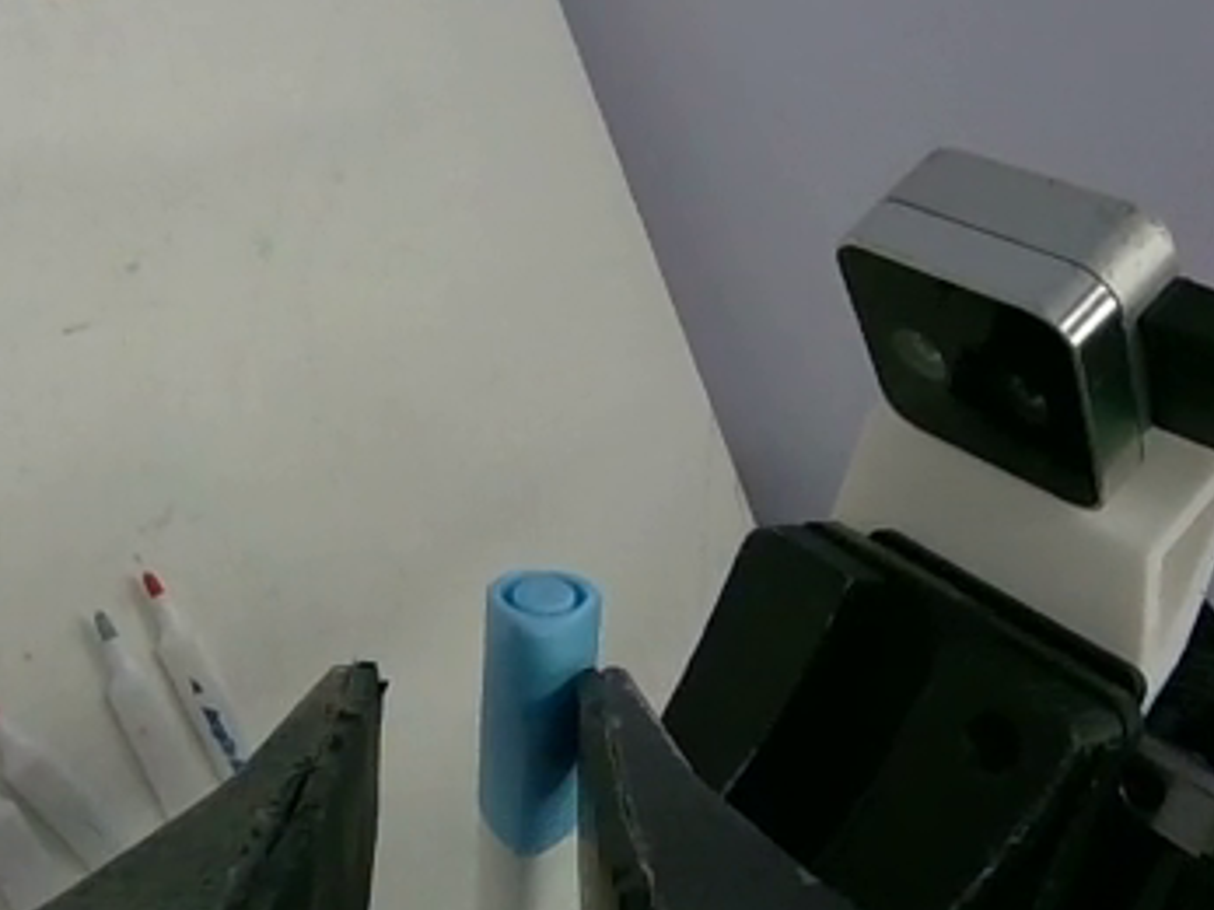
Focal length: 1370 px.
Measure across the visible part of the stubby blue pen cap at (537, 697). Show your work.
Real size: about 3.2 cm
Opposite edges: (528, 853), (546, 573)
Size in the image = sqrt((546 - 528)^2 + (853 - 573)^2) = 281 px
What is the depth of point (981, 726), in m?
0.182
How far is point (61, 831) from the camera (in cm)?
33.2
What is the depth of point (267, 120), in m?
0.476
